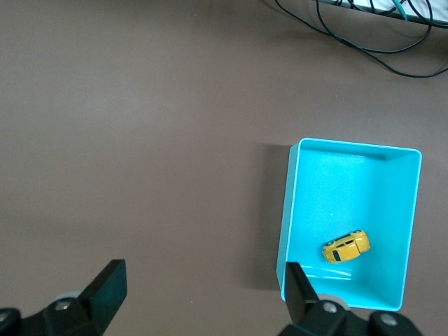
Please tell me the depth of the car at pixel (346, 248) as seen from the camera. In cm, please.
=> 58.2 centimeters.
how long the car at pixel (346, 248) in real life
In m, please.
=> 0.104 meters.
